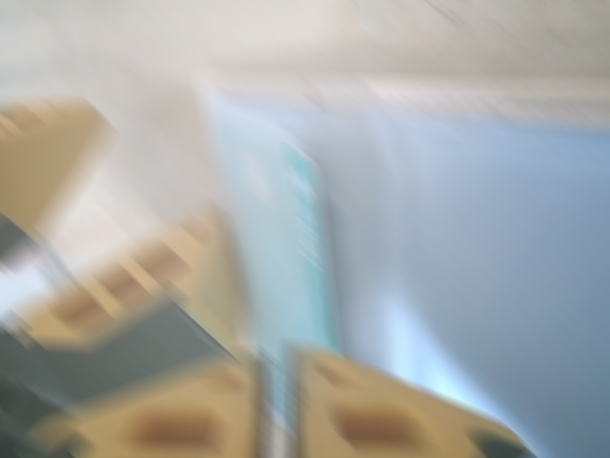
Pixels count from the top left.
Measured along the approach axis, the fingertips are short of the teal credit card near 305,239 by 28 millimetres.
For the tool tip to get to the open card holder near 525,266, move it 37 millimetres right, 25 millimetres up and 2 millimetres back.
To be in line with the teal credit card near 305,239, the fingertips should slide 5 millimetres right.
